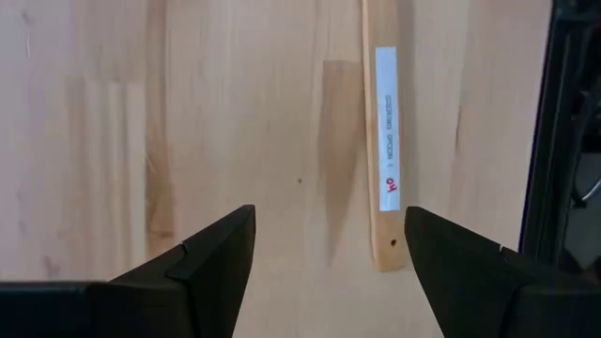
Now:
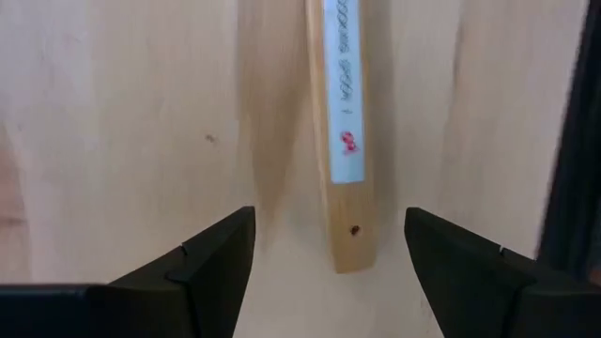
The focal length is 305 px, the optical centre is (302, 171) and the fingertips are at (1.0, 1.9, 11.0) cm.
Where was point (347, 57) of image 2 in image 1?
[391, 133]
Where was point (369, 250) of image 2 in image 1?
[403, 256]
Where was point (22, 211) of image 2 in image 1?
[171, 227]
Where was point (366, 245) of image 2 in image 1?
[401, 252]
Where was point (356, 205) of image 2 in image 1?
[394, 225]
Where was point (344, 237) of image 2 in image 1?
[386, 247]
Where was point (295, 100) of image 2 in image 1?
[356, 158]
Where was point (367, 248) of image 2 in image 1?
[402, 254]
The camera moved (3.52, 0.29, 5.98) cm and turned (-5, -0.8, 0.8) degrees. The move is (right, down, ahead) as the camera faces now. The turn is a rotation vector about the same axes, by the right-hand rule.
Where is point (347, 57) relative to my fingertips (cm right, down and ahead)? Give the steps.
Same point in image 1: (391, 133)
Lens distortion: small
Corrected for the turn = (391, 133) rotated by (5, 0.8, -0.8) degrees = (396, 104)
Parallax in x = 396 - 347 = 49 px
Pixels from centre = 396 - 302 = 94 px
Depth = (focal length × move right - pixels from centre × move ahead) / parallax = (305 × 3.52 - 94 × 5.98) / 49 = (1073.6 - 562.12) / 49 = 511.48 / 49 = 10.4 cm
Right of the camera = (x - centre x) × depth / focal length = (347 - 302) × 10.4 / 305 = 1.5 cm
Down from the camera = (y - centre y) × depth / focal length = (57 - 171) × 10.4 / 305 = -3.9 cm
Offset = (right, down, depth) - fingertips = (1.5, -3.9, 10.4) - (1.0, 1.9, 11.0) = (0.5, -5.8, -0.6) cm
If I closed now, would that point be between the fingertips? no
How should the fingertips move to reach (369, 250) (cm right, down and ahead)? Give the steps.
Same point in image 1: (403, 256)
Lens distortion: small
Corrected for the turn = (403, 256) rotated by (5, 0.8, -0.8) degrees = (407, 227)
Parallax in x = 407 - 369 = 38 px
Pixels from centre = 407 - 302 = 105 px
Depth = (focal length × move right - pixels from centre × move ahead) / parallax = (305 × 3.52 - 105 × 5.98) / 38 = (1073.6 - 627.9) / 38 = 445.7 / 38 = 11.7 cm
Right of the camera = (x - centre x) × depth / focal length = (369 - 302) × 11.7 / 305 = 2.6 cm
Down from the camera = (y - centre y) × depth / focal length = (250 - 171) × 11.7 / 305 = 3.0 cm
Offset = (right, down, depth) - fingertips = (2.6, 3.0, 11.7) - (1.0, 1.9, 11.0) = (1.6, 1.1, 0.7) cm
If I closed now, would that point be between the fingertips? maybe
